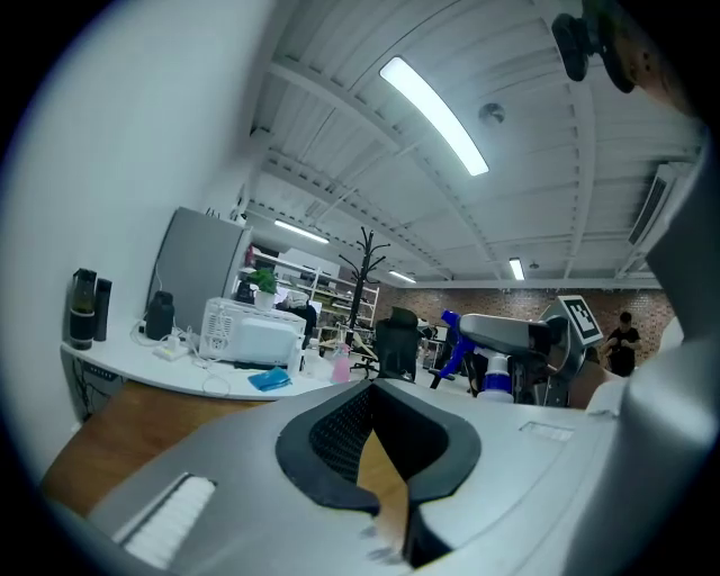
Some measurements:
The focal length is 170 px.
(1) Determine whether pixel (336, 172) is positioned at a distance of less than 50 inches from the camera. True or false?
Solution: False.
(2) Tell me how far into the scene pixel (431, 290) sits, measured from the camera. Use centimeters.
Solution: It's about 475.8 centimeters away.
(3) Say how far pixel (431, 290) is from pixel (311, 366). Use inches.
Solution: About 182.7 inches apart.
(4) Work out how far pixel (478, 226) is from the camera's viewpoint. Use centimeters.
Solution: 239.3 centimeters.
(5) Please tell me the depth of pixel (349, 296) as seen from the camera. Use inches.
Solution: Maybe 162.7 inches.
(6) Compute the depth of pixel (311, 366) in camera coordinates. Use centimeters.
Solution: Close to 70.3 centimeters.
